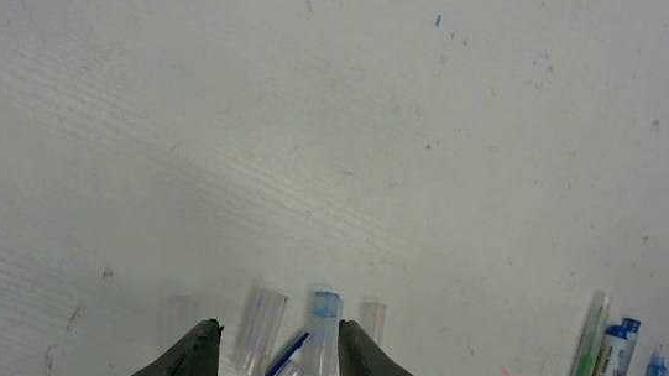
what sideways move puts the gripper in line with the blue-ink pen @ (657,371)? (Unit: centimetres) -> I'd say 22.5 cm to the right.
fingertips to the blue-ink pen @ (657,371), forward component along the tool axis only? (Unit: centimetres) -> Approx. 6.1 cm.
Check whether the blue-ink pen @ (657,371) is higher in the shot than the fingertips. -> No.
